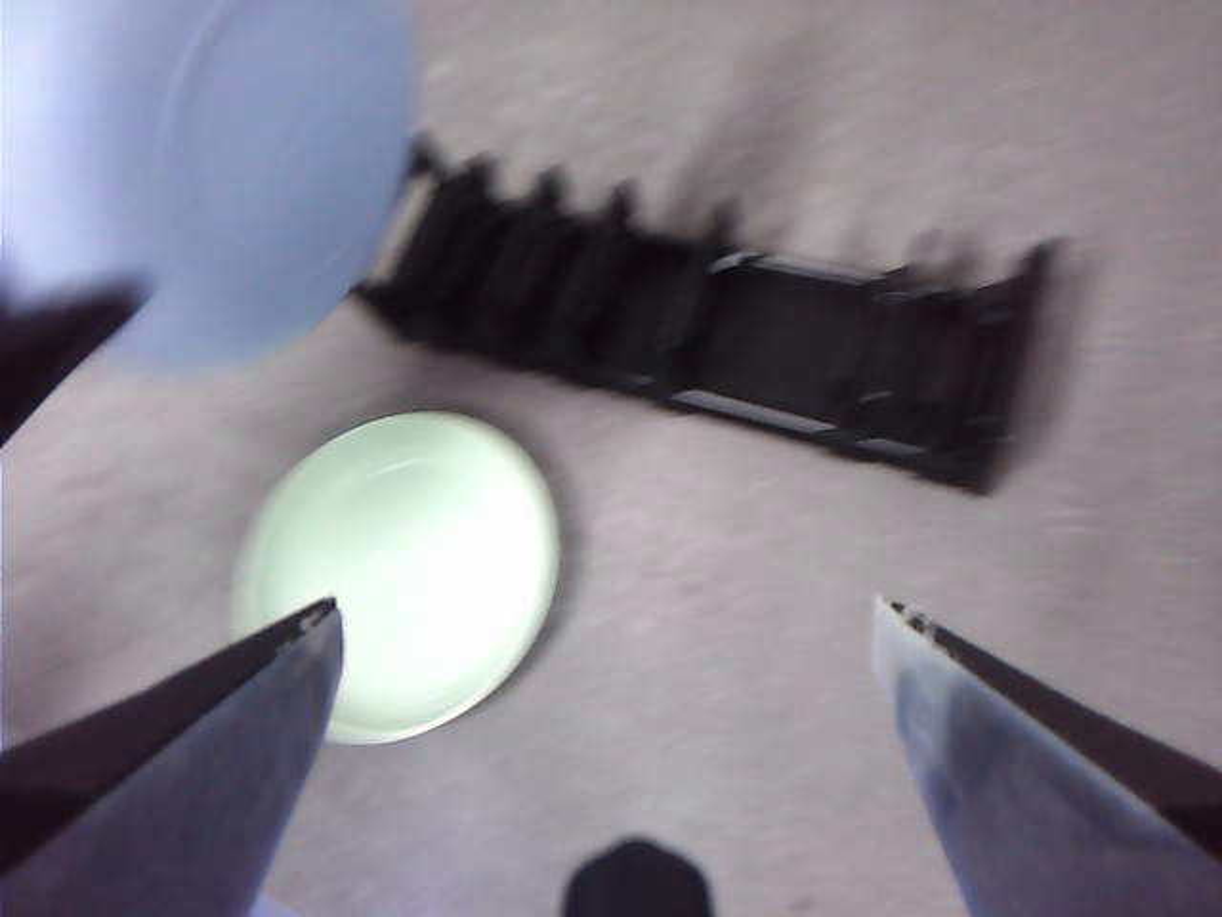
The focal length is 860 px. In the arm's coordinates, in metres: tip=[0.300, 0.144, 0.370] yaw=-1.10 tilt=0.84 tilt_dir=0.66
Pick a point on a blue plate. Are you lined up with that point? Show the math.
Blue plate: at (210, 174)
Going straight down, the gripper lands at: (760, 799)
Gap right in the picture ≈ -0.153 m
Gap up in the picture ≈ 0.172 m
Picture right, in the arm's axes = (cos(yaw), sin(yaw)) = (cos(-1.10), sin(-1.10)) = (0.454, -0.891)
Picture up, in the arm's axes = (-sin(yaw), cos(yaw)) = (0.891, 0.454)
Move = gap right × picture right + gap up × picture up = -0.153 × (0.454, -0.891) + 0.172 × (0.891, 0.454) = (0.084, 0.214) m
Target = tip + move = (0.300, 0.144) + (0.084, 0.214) = (0.384, 0.358) m
Length of the move = √(0.084² + 0.214²) = 0.230 m
Lined up (within 0.02 m)? 0.230 ≥ 0.02, so no
